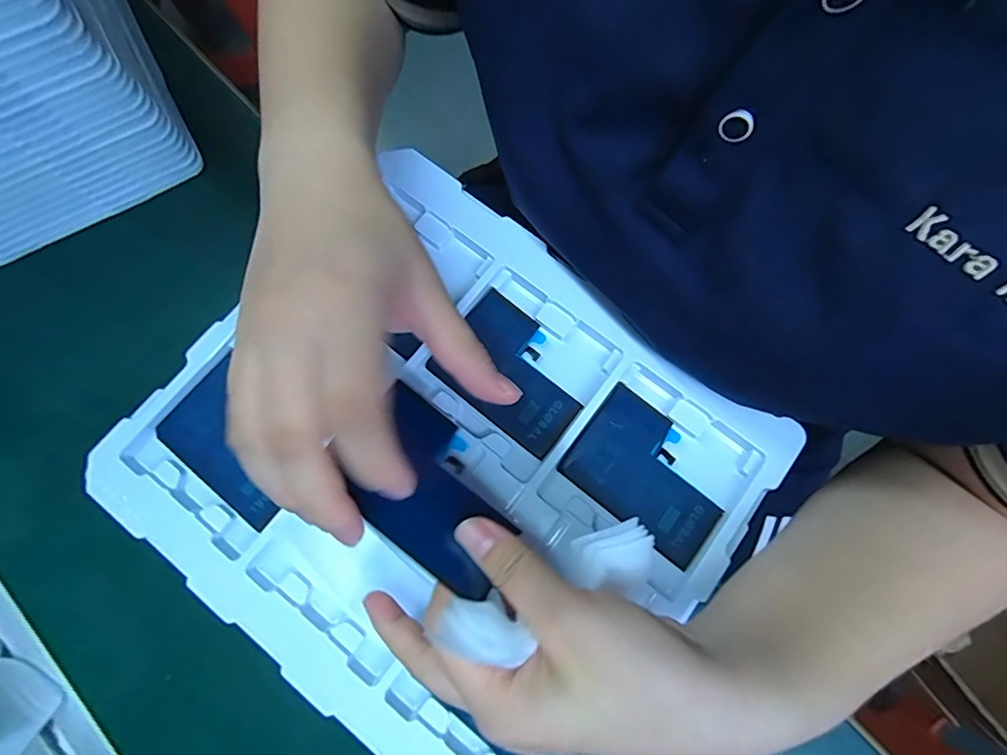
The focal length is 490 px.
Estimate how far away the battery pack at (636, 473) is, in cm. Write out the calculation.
Endpoints: (586, 424), (714, 526)
Real span: about 9.6 cm
Span in the image = sqrt((714 - 586)^2 + (526 - 424)^2) = 164 px
Distance from the camera = focal length * real span / span in the image = 490 * 9.6 / 164 = 28.7 cm
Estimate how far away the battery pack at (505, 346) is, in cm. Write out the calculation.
Endpoints: (466, 317), (580, 410)
Real span: about 9.1 cm
Span in the image = sqrt((580 - 466)^2 + (410 - 317)^2) = 147 px
Distance from the camera = focal length * real span / span in the image = 490 * 9.1 / 147 = 30.3 cm
